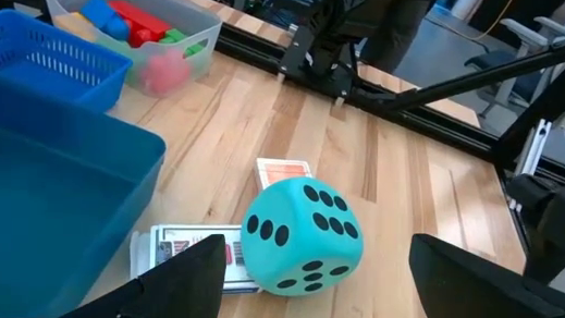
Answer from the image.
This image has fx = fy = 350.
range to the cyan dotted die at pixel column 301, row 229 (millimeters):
271
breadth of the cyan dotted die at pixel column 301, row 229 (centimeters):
10.4
